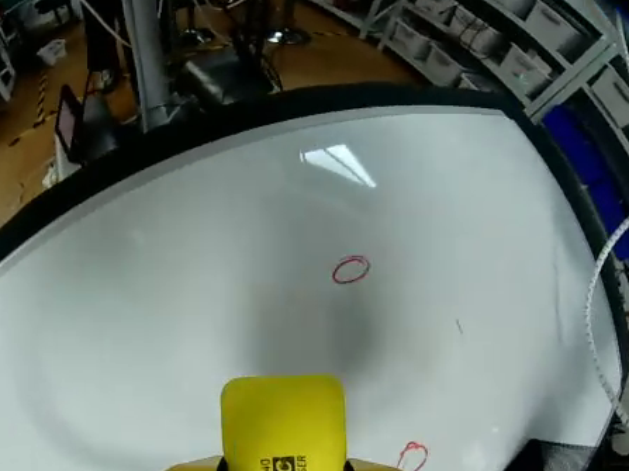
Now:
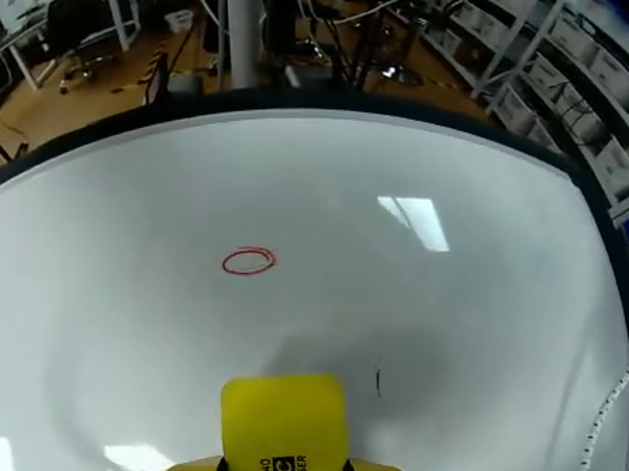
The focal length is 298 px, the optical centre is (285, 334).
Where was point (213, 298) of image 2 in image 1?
[340, 308]
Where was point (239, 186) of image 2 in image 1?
[307, 204]
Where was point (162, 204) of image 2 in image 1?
[245, 238]
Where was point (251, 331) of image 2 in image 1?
[377, 323]
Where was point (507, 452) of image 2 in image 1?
[536, 343]
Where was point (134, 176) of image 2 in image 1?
[191, 215]
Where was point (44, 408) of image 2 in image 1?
out of view
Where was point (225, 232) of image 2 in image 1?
[321, 250]
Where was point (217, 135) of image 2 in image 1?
[254, 157]
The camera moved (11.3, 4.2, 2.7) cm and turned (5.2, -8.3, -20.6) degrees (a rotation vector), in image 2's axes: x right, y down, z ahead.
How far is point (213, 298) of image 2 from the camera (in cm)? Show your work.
Same point in image 1: (340, 308)
Lens distortion: small
Without the rotation = (340, 308) rotated by (-5.2, 8.3, 20.6) degrees = (386, 364)
Disparity in x = 386 − 213 = 173 px
Pixels from centre = 386 − 285 = 101 px
Depth = (focal length × move right − pixels from centre × move ahead) / disparity = (298 × 11.3 − 101 × 2.7) / 173 = (3367.4 − 272.7) / 173 = 3094.7 / 173 = 17.9 cm
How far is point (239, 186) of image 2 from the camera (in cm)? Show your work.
Same point in image 1: (307, 204)
Lens distortion: too large to triangulate
Estimated depth ≈ 19.3 cm
